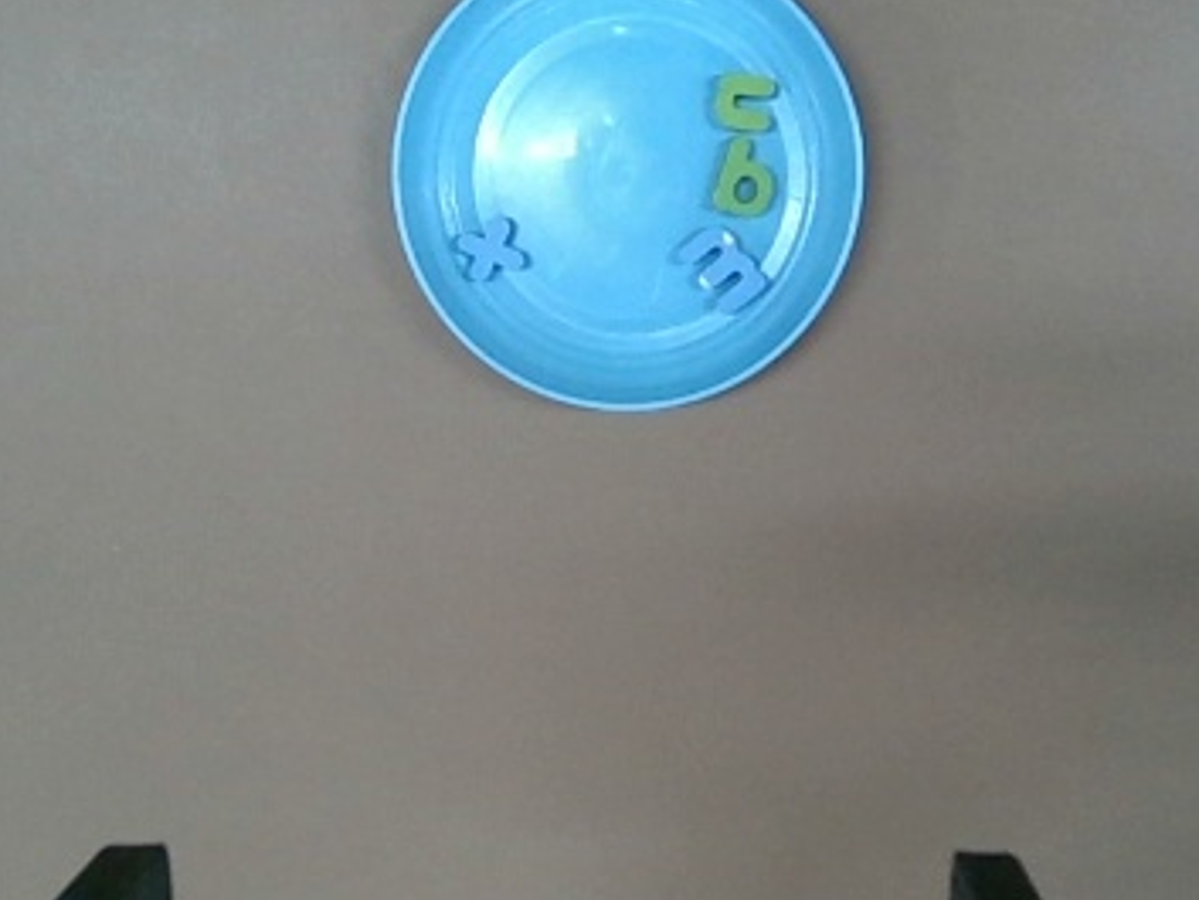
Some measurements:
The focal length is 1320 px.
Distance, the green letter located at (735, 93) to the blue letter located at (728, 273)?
Roughly 0.077 meters.

